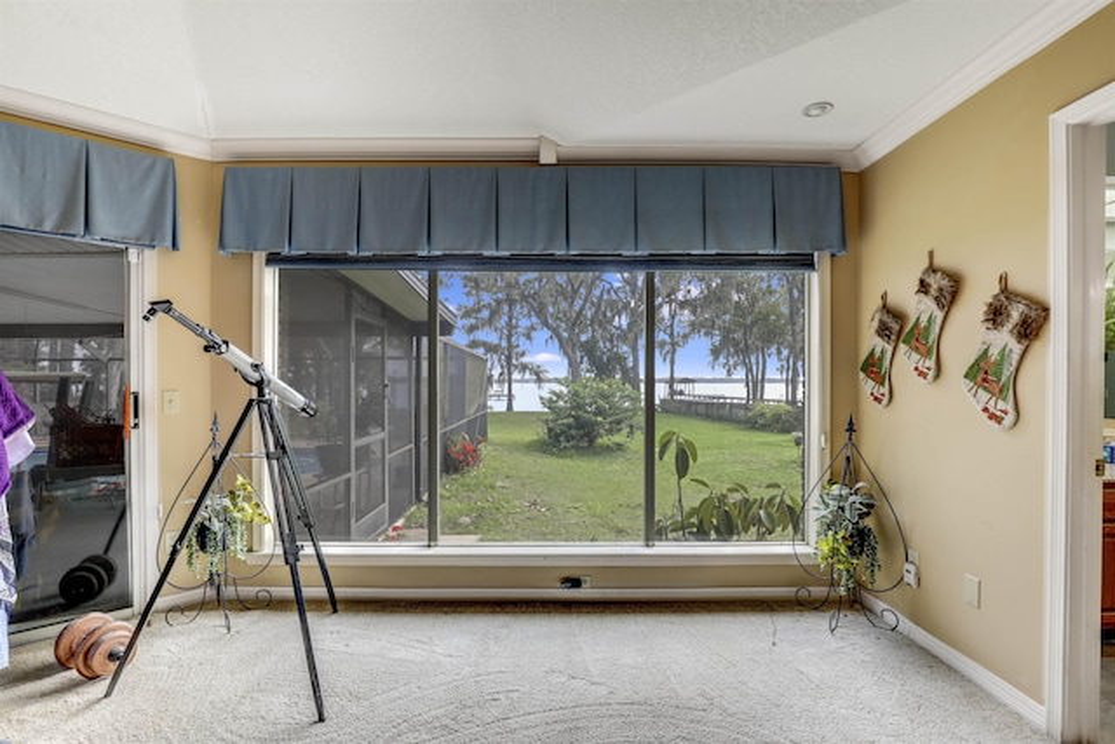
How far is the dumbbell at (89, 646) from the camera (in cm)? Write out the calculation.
Opposite edges: (110, 615), (81, 676)
True size ≈ 26.9 cm
Apparent size = √((110 − 81)² + (676 − 615)²) = 68 px
Focal length ≈ 550 px
Depth = focal length × true size ÷ apparent size = 550 × 26.9 ÷ 68 = 217.6 cm
